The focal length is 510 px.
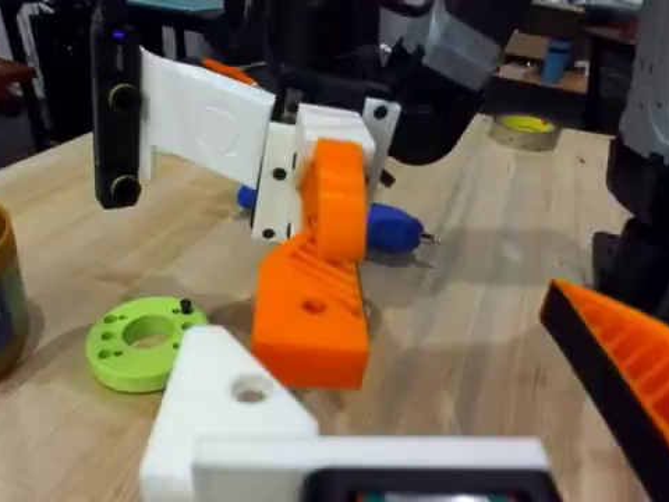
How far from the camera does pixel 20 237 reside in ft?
1.64

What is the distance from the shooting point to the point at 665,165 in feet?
1.26

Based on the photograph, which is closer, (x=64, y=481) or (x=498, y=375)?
(x=64, y=481)

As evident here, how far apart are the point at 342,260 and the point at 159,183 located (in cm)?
48.6

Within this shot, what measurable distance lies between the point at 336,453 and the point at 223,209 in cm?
49.6

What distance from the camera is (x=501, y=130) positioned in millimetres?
826

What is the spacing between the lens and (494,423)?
13.90 inches

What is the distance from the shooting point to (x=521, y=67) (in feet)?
7.71

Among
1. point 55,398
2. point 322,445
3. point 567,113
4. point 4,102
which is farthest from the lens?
point 4,102

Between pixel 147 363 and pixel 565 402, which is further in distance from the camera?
pixel 565 402

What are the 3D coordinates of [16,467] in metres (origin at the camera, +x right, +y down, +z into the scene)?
(-0.191, 0.130, 0.295)

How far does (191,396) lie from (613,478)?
11.83 inches

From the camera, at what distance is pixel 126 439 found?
0.32m

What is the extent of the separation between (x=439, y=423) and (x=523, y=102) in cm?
221.5

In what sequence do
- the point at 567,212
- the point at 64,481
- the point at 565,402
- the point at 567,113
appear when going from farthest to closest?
the point at 567,113, the point at 567,212, the point at 565,402, the point at 64,481

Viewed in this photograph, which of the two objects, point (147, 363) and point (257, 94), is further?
point (147, 363)

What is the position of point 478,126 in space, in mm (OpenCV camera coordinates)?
(247, -214, 884)

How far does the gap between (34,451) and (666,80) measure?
48.2 centimetres

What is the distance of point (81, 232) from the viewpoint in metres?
0.52

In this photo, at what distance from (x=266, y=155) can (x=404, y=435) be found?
203mm

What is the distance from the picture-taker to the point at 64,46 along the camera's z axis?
198.8cm

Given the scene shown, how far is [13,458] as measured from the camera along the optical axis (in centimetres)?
30.0

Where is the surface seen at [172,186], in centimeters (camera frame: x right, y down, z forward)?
(-20.0, -8.0, 61.8)
